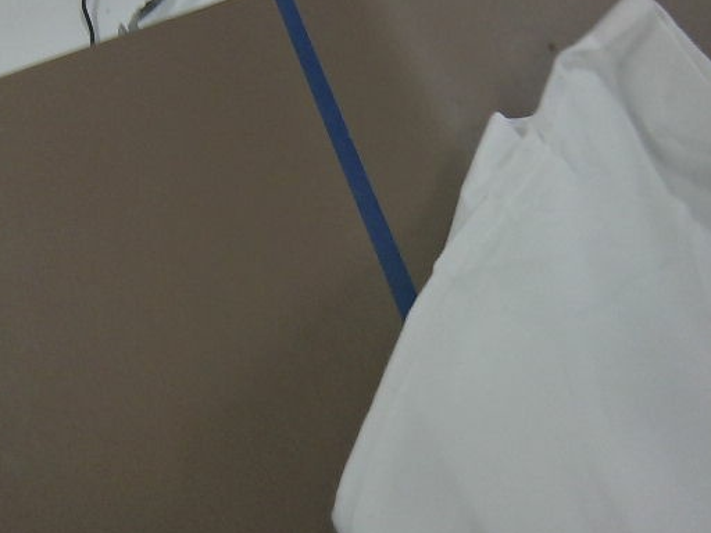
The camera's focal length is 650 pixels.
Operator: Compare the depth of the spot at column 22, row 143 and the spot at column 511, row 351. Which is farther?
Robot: spot at column 22, row 143
